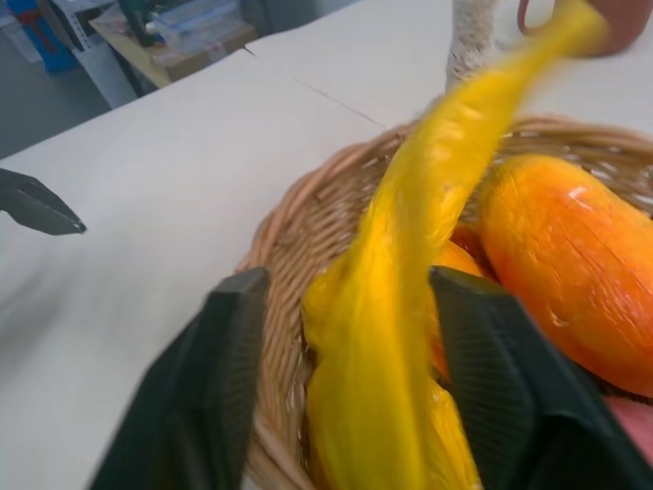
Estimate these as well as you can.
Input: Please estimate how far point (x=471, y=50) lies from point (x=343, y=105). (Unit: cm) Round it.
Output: Roughly 25cm
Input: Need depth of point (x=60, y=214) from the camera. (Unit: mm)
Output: Roughly 201mm
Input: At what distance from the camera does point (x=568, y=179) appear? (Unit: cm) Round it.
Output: Roughly 15cm
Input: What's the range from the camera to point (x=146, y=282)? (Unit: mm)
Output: Roughly 304mm
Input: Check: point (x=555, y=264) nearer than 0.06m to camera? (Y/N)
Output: N
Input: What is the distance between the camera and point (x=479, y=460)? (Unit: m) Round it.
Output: Roughly 0.07m
